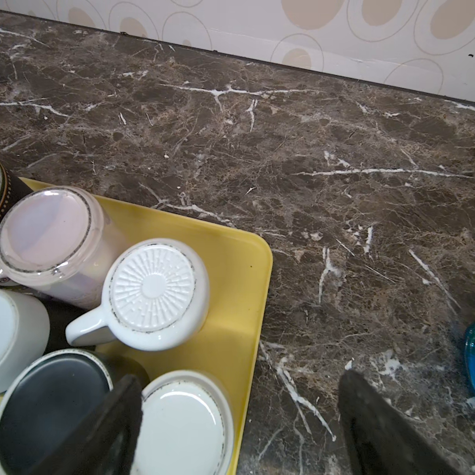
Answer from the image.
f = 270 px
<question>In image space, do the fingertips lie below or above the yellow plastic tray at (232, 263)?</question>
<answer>below</answer>
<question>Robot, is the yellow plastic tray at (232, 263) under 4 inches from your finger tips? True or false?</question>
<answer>false</answer>
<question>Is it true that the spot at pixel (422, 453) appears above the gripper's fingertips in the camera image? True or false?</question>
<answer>false</answer>
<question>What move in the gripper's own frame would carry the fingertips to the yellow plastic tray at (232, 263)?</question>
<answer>left by 0.3 inches / down by 3.5 inches / forward by 8.6 inches</answer>
